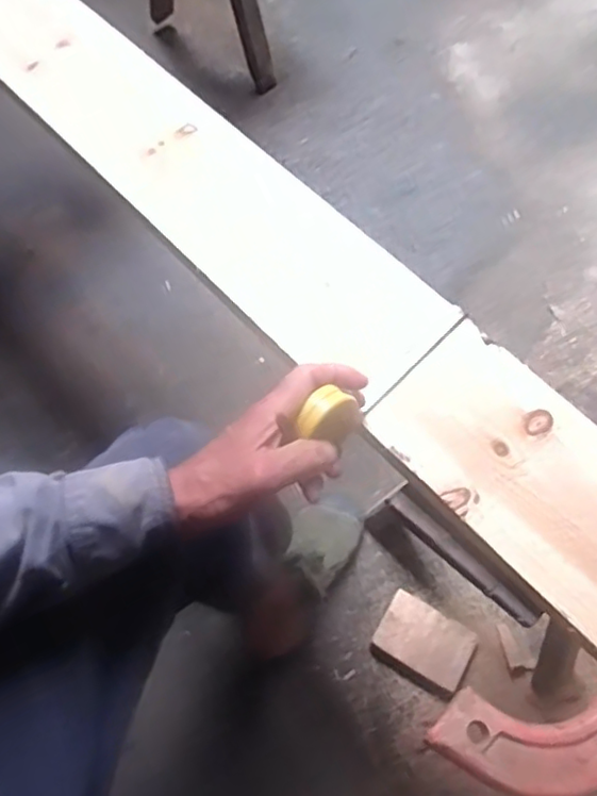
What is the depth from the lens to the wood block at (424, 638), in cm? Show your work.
Opposite edges: (381, 619), (467, 670)
True size parallel to the image plane ≈ 13.3 cm
Size in pixels = √((467 - 381)² + (670 - 619)²) = 100 px
Focal length ≈ 670 px
Distance = focal length × true size / size in pixels = 670 × 13.3 / 100 = 89.1 cm
